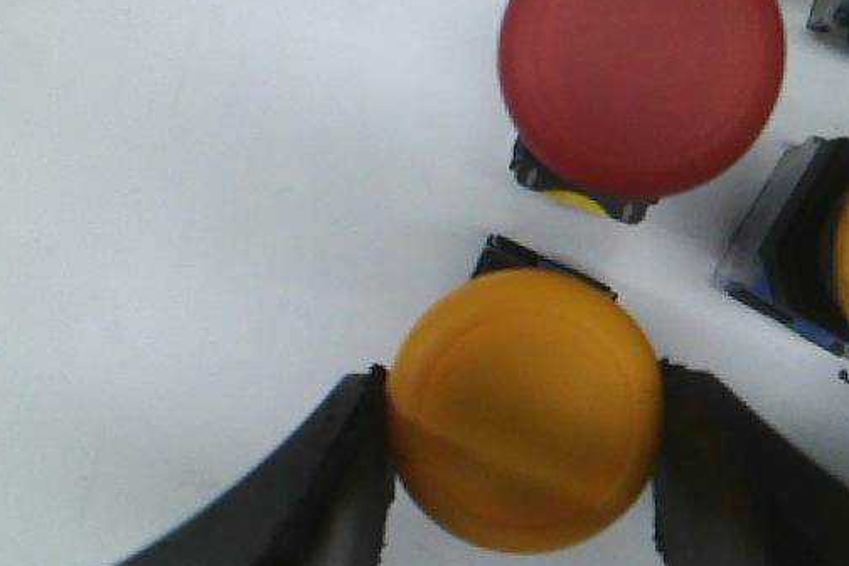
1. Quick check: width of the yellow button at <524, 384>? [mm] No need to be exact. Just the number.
38
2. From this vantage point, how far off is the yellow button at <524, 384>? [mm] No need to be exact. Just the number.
111
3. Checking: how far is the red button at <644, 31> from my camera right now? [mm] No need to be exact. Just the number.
109
